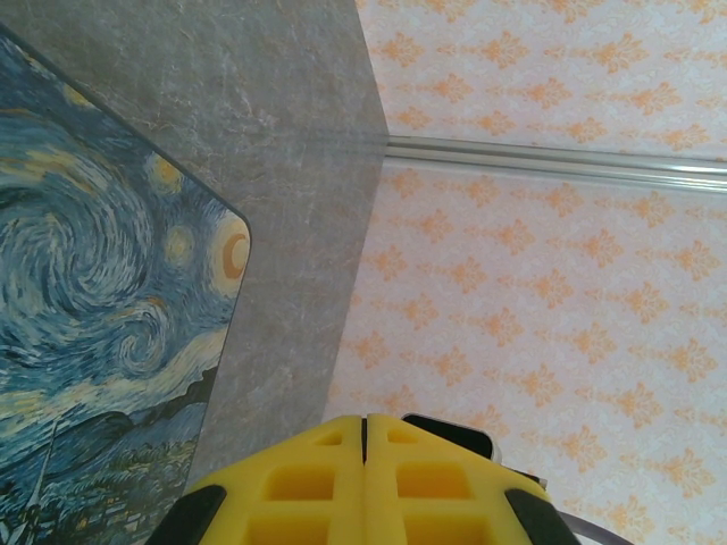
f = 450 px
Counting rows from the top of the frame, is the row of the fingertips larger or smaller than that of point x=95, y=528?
smaller
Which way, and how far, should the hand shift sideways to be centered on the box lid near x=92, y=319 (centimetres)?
7.5 to the left
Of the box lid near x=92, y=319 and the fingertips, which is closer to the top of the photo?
the box lid near x=92, y=319
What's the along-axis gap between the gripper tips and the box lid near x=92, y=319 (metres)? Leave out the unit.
0.035
